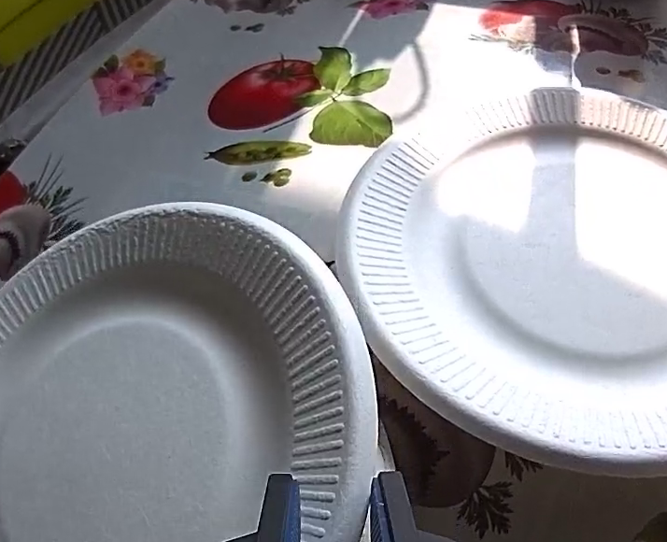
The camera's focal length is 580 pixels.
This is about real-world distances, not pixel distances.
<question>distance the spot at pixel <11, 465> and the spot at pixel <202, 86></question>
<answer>roughly 25.3 centimeters</answer>
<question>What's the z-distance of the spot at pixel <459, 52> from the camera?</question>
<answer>roughly 29.6 centimeters</answer>
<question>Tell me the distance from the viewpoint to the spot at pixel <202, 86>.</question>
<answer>roughly 33.9 centimeters</answer>
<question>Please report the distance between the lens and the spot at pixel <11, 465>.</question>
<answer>roughly 16.1 centimeters</answer>
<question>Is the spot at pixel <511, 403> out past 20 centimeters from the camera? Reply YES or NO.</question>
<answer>NO</answer>
